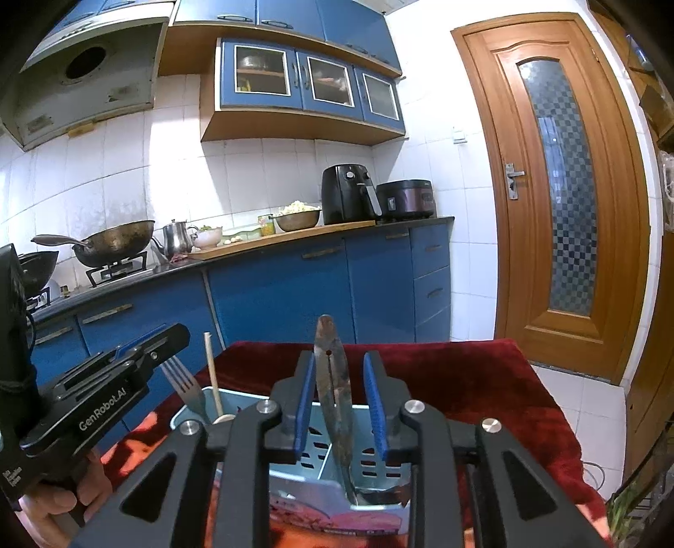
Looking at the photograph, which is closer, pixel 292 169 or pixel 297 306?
pixel 297 306

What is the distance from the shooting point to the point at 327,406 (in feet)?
0.520

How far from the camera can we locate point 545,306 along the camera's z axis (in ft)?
3.286

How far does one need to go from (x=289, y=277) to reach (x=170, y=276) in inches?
13.62

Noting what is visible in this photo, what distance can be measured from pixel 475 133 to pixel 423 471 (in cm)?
147.8

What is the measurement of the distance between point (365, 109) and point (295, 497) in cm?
145.1

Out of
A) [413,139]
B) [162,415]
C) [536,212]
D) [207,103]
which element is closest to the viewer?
[162,415]

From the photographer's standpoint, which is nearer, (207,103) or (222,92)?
(222,92)

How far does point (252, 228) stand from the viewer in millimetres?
1070

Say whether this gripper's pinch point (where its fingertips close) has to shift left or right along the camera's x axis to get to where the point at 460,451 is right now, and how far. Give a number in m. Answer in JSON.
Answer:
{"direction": "right", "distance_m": 0.037}

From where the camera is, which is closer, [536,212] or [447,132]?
[536,212]

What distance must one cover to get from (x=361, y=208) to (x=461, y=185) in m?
0.597

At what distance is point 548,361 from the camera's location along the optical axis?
997 millimetres

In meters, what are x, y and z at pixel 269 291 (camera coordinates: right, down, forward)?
(-0.193, -0.004, 0.722)

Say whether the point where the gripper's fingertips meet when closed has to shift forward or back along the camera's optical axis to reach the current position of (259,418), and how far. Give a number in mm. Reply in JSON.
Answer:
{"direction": "back", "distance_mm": 59}

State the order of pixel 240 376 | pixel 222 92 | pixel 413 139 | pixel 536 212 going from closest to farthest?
pixel 240 376
pixel 222 92
pixel 536 212
pixel 413 139

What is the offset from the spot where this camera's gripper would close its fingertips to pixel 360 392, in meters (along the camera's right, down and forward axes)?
(0.031, 0.101, 0.210)

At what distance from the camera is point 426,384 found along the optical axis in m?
0.329

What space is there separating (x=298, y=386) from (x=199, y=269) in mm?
604

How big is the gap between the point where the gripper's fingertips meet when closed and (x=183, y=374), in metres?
0.156

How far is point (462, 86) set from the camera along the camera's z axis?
940mm

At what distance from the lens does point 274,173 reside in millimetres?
1184

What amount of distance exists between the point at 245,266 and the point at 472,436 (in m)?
0.676

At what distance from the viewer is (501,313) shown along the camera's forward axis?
1.211 meters

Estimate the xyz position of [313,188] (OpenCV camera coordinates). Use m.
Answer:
(-0.131, -0.570, 1.335)

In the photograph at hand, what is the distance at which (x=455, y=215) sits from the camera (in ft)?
4.210

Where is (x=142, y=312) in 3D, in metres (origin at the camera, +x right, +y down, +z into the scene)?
(-0.477, 0.050, 0.500)
